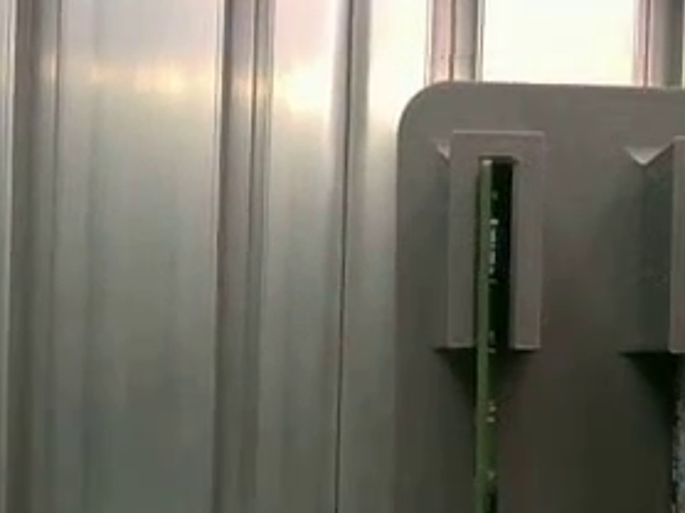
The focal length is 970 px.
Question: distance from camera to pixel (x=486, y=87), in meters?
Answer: 0.184 m

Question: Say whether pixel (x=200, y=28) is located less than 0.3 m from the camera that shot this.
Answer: Yes

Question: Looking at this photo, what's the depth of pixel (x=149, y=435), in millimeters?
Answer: 188 mm

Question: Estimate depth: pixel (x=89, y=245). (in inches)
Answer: 7.6 in

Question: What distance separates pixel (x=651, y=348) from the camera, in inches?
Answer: 6.6 in

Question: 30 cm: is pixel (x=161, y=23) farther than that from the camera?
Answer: No

